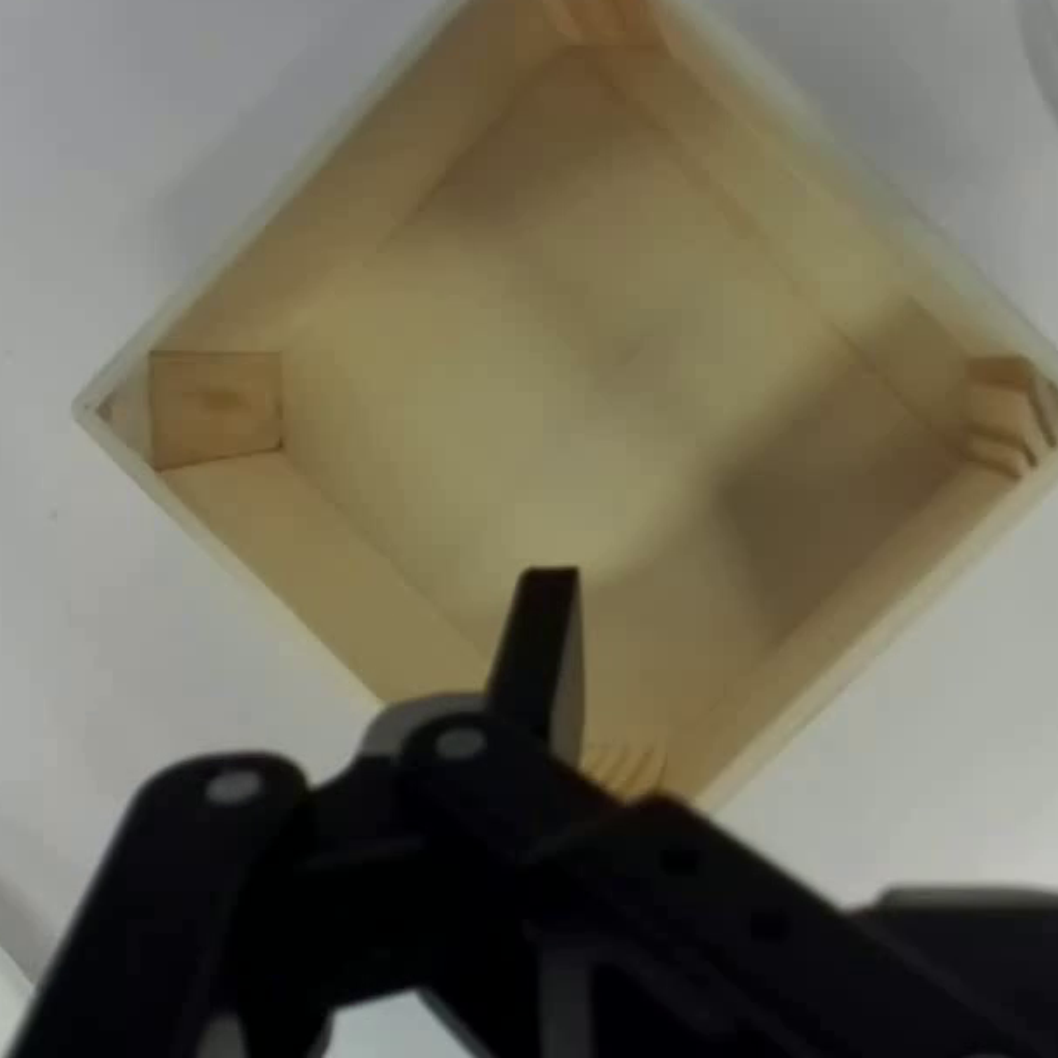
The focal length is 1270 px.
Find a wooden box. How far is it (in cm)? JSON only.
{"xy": [569, 311], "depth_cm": 27.3}
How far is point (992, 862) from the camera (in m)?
0.28
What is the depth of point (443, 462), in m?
0.28
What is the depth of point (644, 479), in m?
0.27
